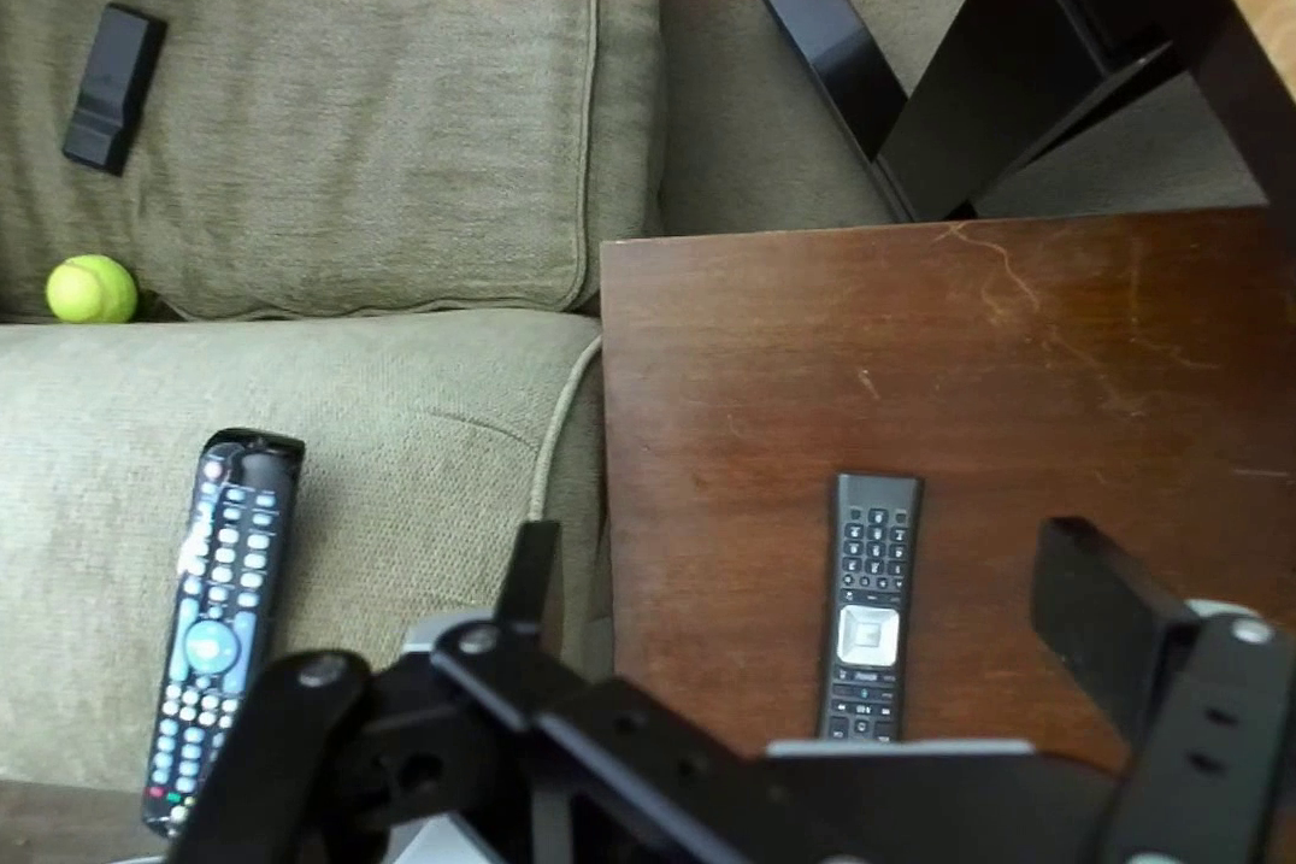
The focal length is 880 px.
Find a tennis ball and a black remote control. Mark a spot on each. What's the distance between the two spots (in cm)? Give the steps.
Tennis ball: at (93, 293), depth ≈ 72.6 cm
Black remote control: at (248, 464), depth ≈ 42.7 cm
Gap in the image plane ≈ 29.0 cm
Depth gap = 72.6 - 42.7 = 29.9 cm
Distance = sqrt(gap in the image plane^2 + depth gap^2) = sqrt(29.0^2 + 29.9^2) = 41.7 cm
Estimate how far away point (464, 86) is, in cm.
70.8
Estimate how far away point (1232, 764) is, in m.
0.09
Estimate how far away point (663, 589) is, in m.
0.56
